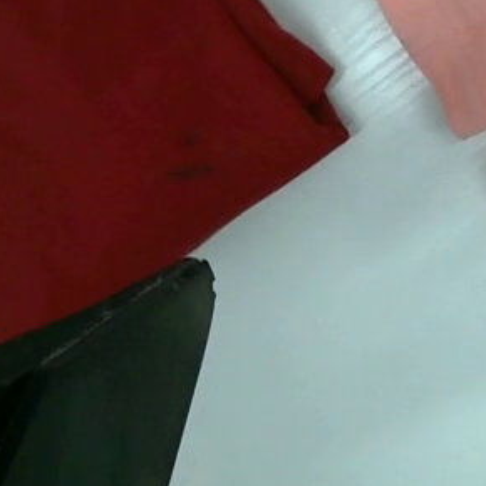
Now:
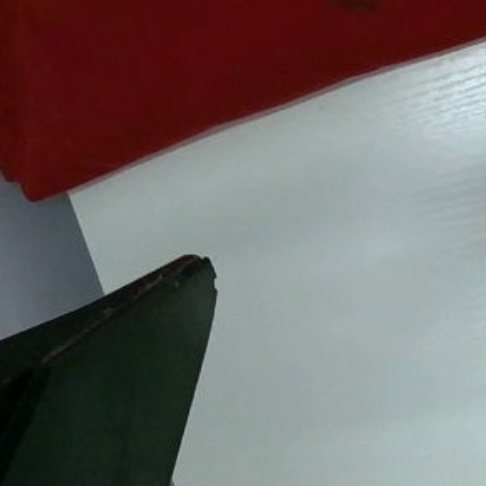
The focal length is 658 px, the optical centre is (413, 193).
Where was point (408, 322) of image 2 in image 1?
[365, 415]
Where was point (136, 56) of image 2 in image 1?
[23, 267]
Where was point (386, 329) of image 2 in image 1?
[348, 425]
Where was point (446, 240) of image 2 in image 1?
[369, 336]
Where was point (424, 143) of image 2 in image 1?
[315, 258]
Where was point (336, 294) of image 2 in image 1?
[292, 408]
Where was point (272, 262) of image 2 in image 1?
[226, 396]
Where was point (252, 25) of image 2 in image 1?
[110, 216]
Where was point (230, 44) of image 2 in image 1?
[98, 237]
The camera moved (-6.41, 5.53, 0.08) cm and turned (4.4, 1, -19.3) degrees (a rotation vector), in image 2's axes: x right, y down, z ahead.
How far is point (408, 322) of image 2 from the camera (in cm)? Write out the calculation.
Match in image 1: (365, 415)
Lens distortion: small
Without the rotation = (365, 415) rotated by (-4.4, -1, 19.3) degrees = (271, 441)
Parallax in x = 271 - 408 = -137 px
Pixels from centre = 271 - 413 = -142 px
Depth = (focal length * move right - pixels from centre * move ahead) / parallax = (658 * (-6.41) - (-142) * 0.08) / (-137) = (-4217.78 - (-11.36)) / (-137) = -4206.42 / (-137) = 30.7 cm
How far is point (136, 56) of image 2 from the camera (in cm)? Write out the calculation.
Match in image 1: (23, 267)
Lens distortion: too large to triangulate
Estimated depth: about 29.0 cm
